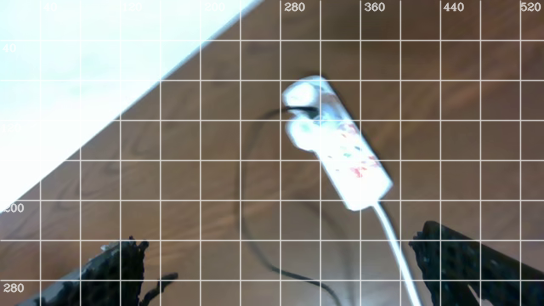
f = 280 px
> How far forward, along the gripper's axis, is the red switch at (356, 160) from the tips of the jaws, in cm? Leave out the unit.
26.7
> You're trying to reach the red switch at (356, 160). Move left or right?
right
